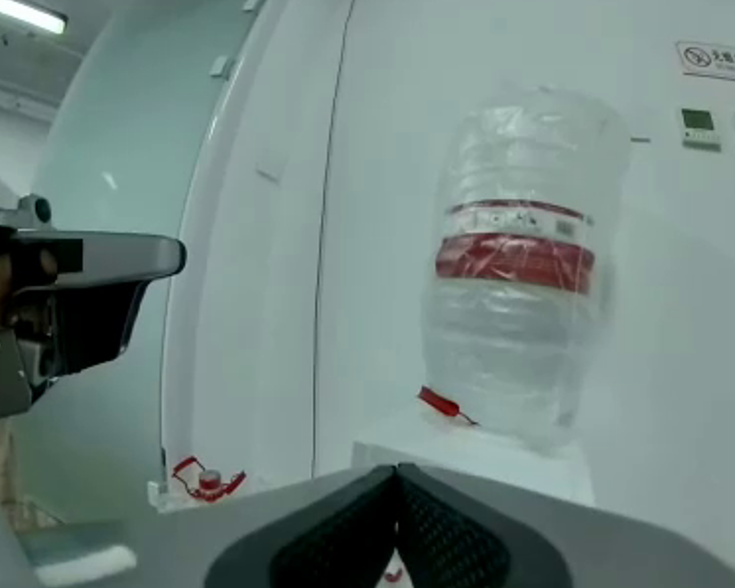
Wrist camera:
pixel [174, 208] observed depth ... 81 cm
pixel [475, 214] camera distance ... 36 cm
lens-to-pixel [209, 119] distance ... 84 cm
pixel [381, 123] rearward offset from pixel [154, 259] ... 66 cm
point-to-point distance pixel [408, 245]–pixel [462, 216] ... 33 cm
